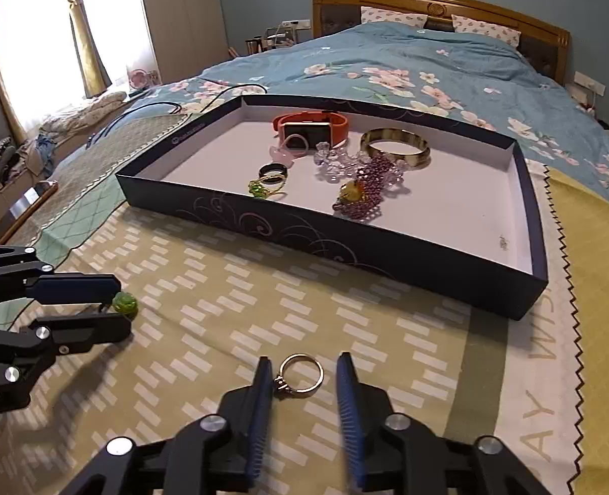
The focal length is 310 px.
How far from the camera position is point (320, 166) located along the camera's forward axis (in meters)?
0.24

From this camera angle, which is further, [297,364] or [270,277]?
[270,277]

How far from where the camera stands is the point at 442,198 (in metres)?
0.21

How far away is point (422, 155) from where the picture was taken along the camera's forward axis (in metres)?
0.23

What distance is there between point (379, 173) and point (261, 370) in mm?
155

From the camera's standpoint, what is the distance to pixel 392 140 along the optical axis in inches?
10.88

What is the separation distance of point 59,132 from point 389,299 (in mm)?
2279

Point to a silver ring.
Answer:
(301, 376)

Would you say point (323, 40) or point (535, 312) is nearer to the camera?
point (535, 312)

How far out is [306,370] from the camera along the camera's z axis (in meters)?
0.12

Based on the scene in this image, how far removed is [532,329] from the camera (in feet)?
0.41

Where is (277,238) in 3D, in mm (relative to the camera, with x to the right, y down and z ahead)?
(-15, -5, 178)

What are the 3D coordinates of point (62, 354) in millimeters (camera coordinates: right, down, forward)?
(-115, 46, 107)

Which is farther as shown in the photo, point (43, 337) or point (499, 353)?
point (499, 353)

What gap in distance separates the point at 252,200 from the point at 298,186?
0.225 feet

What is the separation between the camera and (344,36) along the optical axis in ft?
4.87

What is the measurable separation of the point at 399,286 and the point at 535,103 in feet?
3.74

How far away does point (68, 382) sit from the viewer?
0.12 metres
